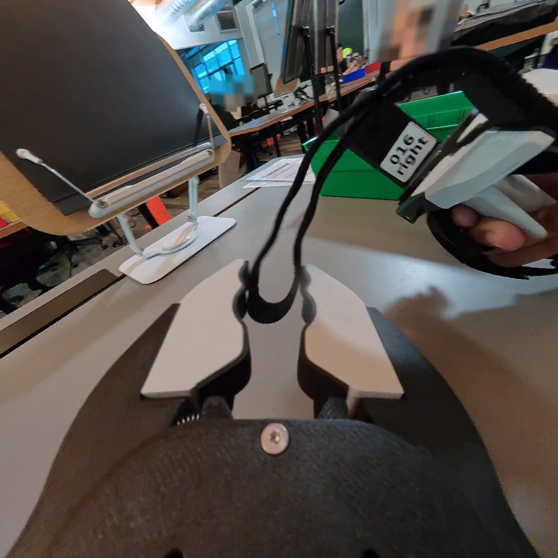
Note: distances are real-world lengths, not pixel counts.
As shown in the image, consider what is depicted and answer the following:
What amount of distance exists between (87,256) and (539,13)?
160.91 inches

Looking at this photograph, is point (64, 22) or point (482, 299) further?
point (64, 22)

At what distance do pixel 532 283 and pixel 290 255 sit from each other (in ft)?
0.83

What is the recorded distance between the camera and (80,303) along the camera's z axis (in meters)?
0.42

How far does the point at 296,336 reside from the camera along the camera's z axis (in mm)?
234

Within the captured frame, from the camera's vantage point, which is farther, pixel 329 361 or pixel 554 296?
pixel 554 296

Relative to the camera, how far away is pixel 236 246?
420mm

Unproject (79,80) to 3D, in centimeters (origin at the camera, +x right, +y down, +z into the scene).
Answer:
(-27.3, -27.2, 32.0)

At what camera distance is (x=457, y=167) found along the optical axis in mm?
111

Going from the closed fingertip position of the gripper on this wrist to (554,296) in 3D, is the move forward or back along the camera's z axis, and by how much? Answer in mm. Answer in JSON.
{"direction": "forward", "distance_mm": 47}

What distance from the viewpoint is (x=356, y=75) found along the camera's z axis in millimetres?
3594

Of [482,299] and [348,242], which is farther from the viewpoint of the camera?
[348,242]

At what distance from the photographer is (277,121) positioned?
7.263ft

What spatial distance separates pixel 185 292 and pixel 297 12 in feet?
3.77

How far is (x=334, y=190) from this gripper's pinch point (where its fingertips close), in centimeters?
36.6

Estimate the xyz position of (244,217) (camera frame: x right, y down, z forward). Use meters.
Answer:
(-0.075, -0.135, 0.515)

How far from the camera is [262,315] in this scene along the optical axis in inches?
4.90

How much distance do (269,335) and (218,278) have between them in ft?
0.48

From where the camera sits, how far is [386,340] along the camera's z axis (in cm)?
7.8

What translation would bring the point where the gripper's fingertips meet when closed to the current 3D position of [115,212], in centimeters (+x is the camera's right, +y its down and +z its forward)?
(-23.0, -8.5, 18.7)

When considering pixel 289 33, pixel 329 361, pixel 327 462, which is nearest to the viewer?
pixel 327 462

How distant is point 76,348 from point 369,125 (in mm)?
436

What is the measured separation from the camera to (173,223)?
2.060 feet

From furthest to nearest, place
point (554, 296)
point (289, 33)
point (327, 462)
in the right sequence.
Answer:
point (289, 33) → point (554, 296) → point (327, 462)

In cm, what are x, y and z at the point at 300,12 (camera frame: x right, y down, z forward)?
(8.4, -102.3, 89.7)

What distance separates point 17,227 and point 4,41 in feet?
4.26

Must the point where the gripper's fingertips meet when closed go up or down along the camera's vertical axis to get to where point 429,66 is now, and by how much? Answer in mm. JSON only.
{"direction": "up", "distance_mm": 58}
